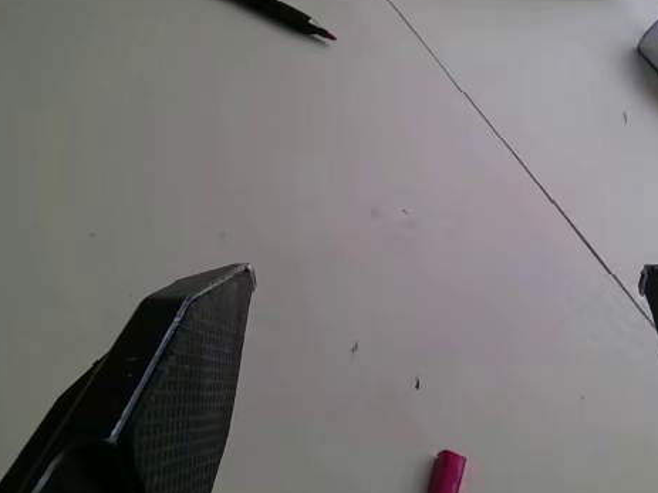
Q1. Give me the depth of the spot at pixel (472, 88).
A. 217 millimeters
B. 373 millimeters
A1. B.

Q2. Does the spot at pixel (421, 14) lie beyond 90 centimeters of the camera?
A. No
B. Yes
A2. A.

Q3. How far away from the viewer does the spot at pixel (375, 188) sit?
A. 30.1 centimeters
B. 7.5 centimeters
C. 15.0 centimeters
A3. A.

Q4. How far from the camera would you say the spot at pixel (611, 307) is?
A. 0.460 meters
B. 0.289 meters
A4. B.

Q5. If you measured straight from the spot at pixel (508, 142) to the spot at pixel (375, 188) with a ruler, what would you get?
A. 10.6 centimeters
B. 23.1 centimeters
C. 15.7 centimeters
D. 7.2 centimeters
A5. A.

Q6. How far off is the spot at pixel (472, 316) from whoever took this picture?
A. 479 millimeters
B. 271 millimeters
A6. B.

